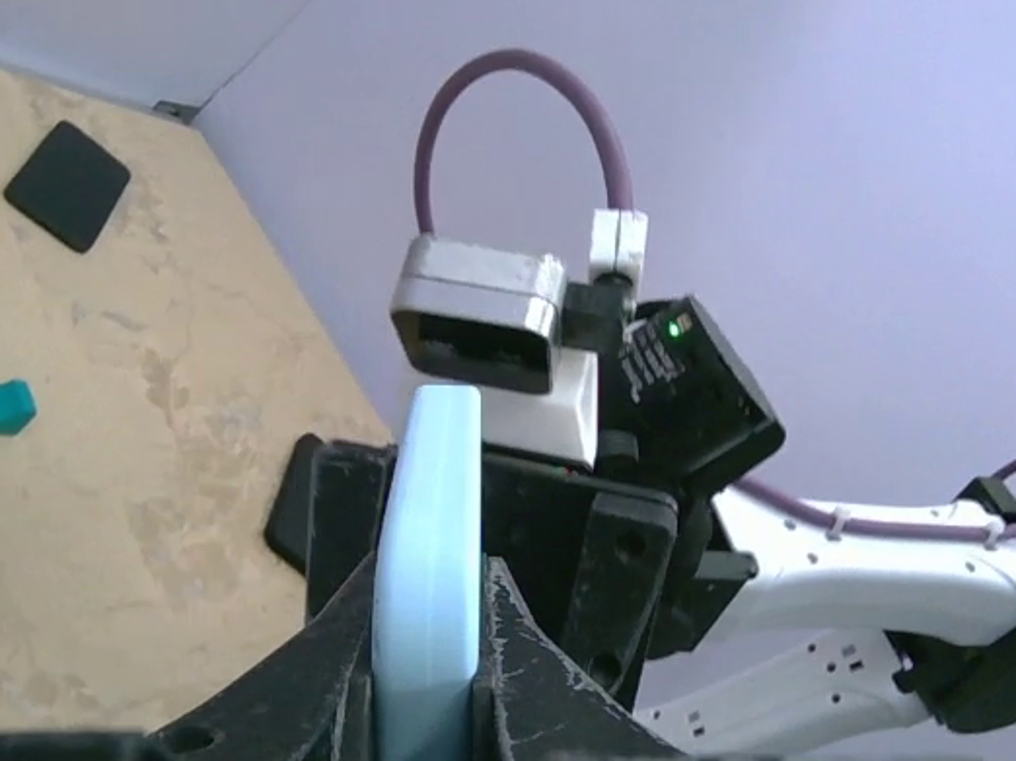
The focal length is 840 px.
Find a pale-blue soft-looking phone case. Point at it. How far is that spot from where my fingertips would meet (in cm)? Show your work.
Where the fingertips would meet: at (436, 571), depth ≈ 14.8 cm
Pale-blue soft-looking phone case: at (425, 602), depth ≈ 9.8 cm
Ahead = object depth − fingertip depth = 9.8 − 14.8 = -5.0 cm
Right of the fingertips ≈ 0.1 cm
Down from the fingertips ≈ -0.4 cm
Distance = √(ahead² + right² + down²) = √((-5.0)² + 0.1² + (-0.4)²) = 5.0 cm
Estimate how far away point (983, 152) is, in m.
0.71
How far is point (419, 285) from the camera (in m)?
0.21
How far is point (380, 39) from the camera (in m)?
0.88
